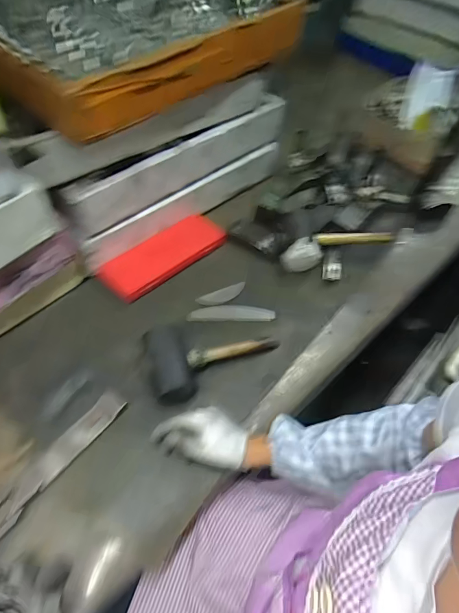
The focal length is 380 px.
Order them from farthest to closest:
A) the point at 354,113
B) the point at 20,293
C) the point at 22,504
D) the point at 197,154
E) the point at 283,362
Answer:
1. the point at 354,113
2. the point at 197,154
3. the point at 283,362
4. the point at 20,293
5. the point at 22,504

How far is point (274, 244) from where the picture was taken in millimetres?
811

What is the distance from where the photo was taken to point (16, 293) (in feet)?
2.00

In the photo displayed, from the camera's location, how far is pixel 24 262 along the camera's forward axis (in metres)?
0.59

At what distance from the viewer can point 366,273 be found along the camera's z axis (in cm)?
84.2

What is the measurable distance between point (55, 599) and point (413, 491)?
428 millimetres

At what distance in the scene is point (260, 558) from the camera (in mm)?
538

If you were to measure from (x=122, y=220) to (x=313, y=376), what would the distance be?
468 mm

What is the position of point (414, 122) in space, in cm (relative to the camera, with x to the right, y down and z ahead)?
(59.1, -58.5, 123.4)

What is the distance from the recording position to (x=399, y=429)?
455 millimetres

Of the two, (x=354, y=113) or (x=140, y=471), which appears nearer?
(x=140, y=471)

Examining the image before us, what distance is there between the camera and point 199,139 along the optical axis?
0.79 meters

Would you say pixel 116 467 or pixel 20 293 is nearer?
pixel 116 467

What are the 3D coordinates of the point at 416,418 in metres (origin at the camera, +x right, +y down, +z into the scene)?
(0.223, 0.133, 0.455)

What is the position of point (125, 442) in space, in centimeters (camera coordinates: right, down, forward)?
(-15.6, 20.3, 56.7)

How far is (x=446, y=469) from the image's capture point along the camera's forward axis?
26.6cm

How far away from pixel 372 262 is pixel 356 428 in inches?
18.30

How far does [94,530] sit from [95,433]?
126mm

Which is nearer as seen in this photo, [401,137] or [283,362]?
[283,362]

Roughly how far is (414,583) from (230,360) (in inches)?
18.14

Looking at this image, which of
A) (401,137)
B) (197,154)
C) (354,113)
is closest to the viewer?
(197,154)

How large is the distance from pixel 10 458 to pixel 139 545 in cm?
21.9

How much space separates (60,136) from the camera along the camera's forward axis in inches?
23.05
